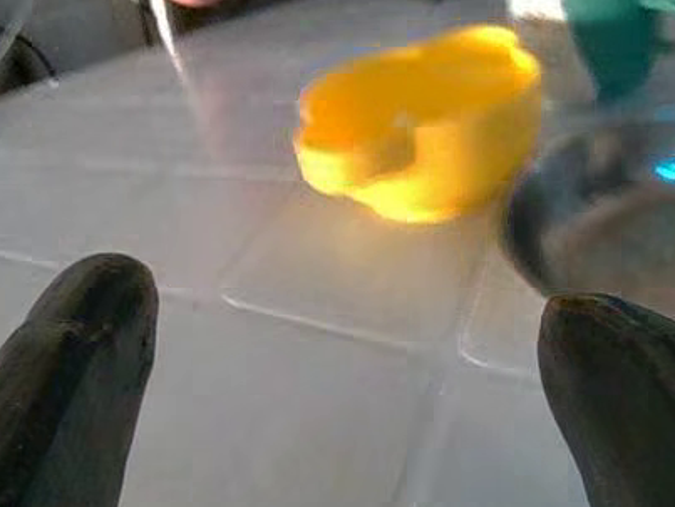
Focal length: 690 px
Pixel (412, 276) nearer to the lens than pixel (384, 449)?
no
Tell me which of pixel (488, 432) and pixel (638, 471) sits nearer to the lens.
pixel (638, 471)
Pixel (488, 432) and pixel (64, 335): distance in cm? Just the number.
17
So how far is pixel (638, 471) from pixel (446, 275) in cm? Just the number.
21
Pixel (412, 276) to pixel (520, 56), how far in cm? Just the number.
12
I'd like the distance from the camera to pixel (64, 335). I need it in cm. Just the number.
7
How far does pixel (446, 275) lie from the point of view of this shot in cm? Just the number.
28
